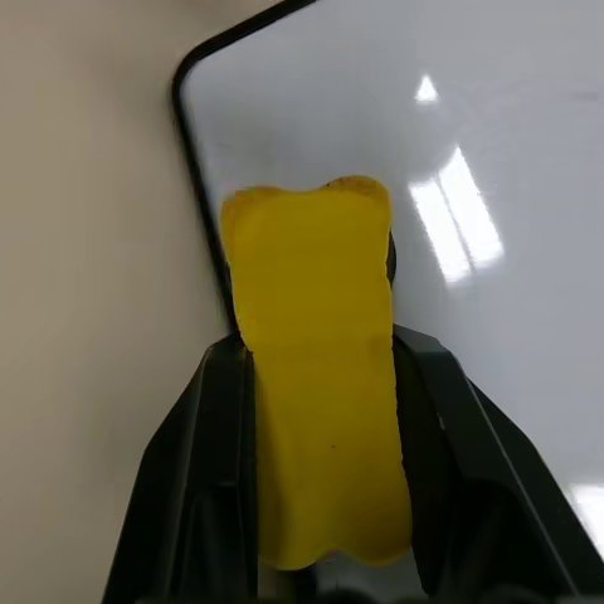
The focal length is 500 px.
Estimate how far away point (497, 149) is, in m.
0.112
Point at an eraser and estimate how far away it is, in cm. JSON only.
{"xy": [312, 316], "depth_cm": 8.5}
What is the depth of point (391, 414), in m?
0.080
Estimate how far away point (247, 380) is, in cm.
7.8
